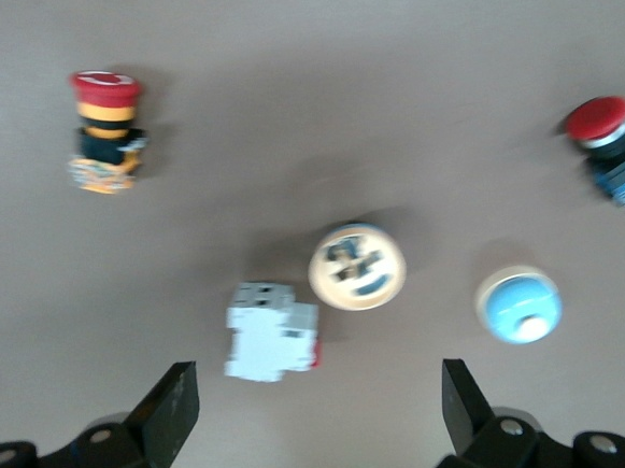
### Relative to where the hand is now, is the bell at (520, 305) left or right?
Right

### Forward distance along the tool axis, fingertips to the bell at (520, 305)?
160 mm

